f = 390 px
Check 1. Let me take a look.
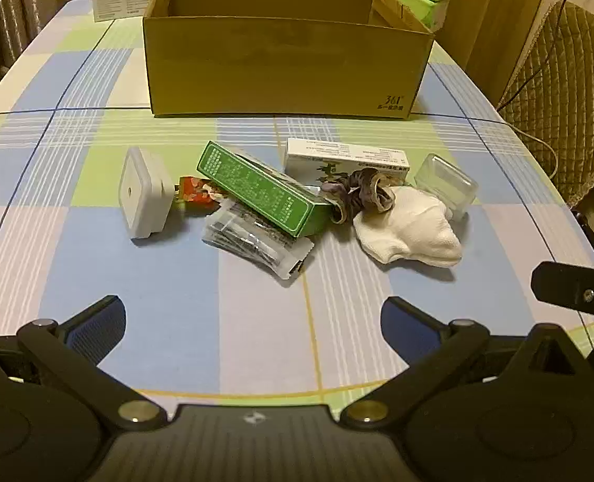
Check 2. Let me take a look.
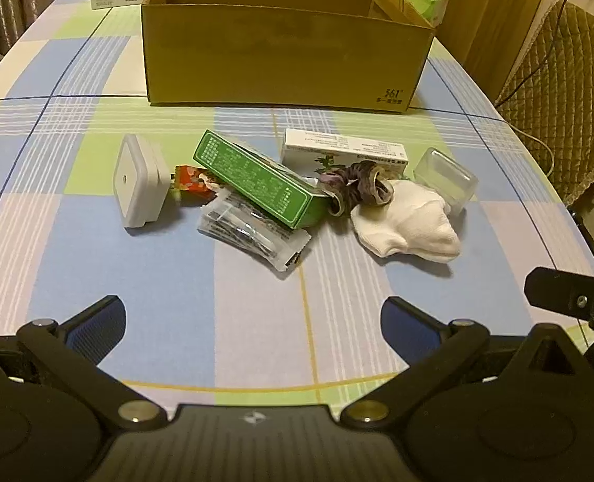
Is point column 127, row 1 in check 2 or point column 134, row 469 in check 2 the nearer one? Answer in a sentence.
Of point column 127, row 1 in check 2 and point column 134, row 469 in check 2, the one in front from the camera's view is point column 134, row 469 in check 2.
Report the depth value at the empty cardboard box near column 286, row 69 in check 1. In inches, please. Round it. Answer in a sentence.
The empty cardboard box near column 286, row 69 in check 1 has a depth from the camera of 16 in.
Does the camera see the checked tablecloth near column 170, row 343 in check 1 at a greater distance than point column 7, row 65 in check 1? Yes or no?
no
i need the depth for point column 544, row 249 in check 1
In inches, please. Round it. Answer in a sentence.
Relative to the camera, point column 544, row 249 in check 1 sits at a depth of 15 in.
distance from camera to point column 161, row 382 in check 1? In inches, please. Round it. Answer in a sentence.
Point column 161, row 382 in check 1 sits 10 in from the camera.
